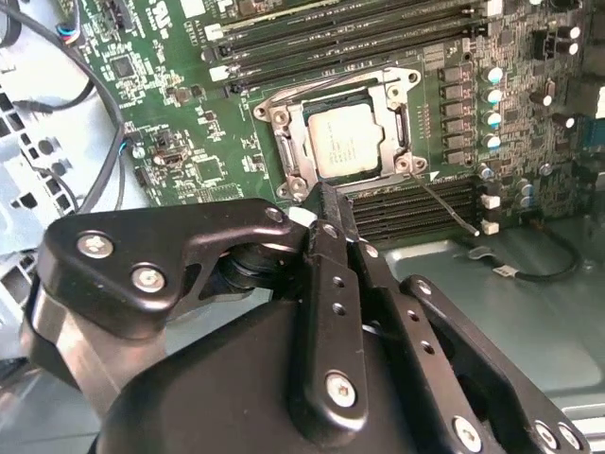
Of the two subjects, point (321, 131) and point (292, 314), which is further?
point (321, 131)

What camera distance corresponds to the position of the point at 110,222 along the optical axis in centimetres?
7.8

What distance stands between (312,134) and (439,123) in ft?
0.270

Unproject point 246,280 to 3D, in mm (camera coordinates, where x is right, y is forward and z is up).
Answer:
(-16, 109, -16)

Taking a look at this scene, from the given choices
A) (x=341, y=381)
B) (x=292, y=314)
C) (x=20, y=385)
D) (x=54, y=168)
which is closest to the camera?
(x=341, y=381)

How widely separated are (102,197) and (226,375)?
270 mm

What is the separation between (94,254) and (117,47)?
0.204 meters

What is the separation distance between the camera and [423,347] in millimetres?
84

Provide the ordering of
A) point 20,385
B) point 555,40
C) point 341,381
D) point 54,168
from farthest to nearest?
1. point 54,168
2. point 20,385
3. point 555,40
4. point 341,381

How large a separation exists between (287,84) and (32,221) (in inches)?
6.25

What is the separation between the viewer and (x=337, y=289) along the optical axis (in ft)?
0.292

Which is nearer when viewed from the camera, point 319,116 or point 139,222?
point 139,222

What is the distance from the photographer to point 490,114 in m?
0.230

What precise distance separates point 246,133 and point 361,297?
17.0cm

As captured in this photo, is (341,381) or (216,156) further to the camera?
(216,156)

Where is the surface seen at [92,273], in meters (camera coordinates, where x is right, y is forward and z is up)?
(-0.037, 0.065, -0.009)

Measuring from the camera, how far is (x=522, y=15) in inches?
8.23

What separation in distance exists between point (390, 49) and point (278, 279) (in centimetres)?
16.9

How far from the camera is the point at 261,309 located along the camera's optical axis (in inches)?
3.30

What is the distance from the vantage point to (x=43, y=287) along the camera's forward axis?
69 mm

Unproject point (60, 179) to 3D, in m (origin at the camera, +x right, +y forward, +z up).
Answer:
(-0.178, 0.273, 0.034)

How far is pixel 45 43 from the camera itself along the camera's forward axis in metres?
0.235

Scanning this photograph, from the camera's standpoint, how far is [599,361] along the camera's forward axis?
6.93 inches
